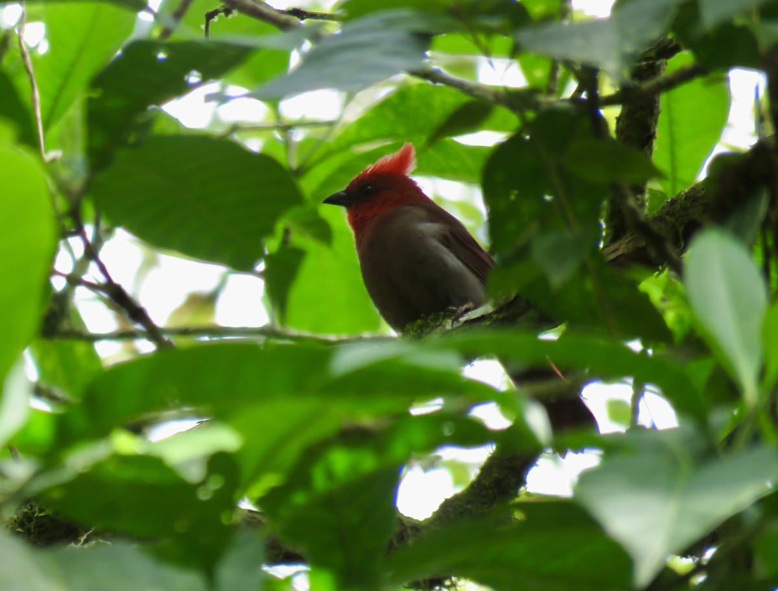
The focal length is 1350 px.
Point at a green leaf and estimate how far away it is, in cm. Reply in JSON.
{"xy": [588, 359], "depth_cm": 54.0}
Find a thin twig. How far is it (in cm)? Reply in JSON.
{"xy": [217, 335], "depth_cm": 73.5}
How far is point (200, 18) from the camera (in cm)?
77.9
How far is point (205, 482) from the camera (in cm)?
54.9
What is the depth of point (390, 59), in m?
0.553
